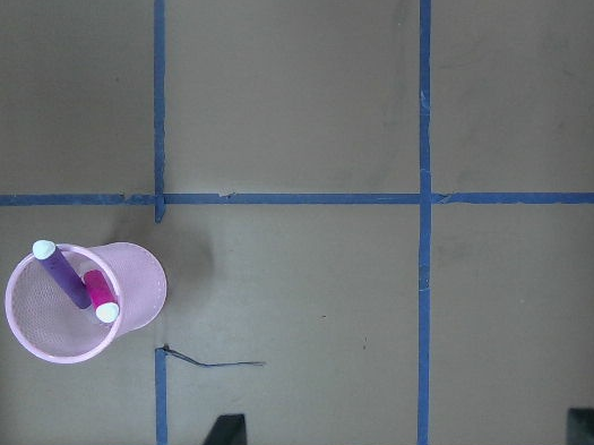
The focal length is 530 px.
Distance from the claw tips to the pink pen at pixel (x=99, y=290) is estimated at 0.33 meters.
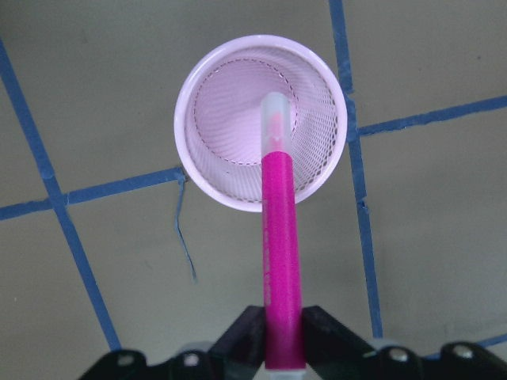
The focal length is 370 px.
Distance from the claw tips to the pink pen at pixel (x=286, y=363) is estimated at 0.02 meters.
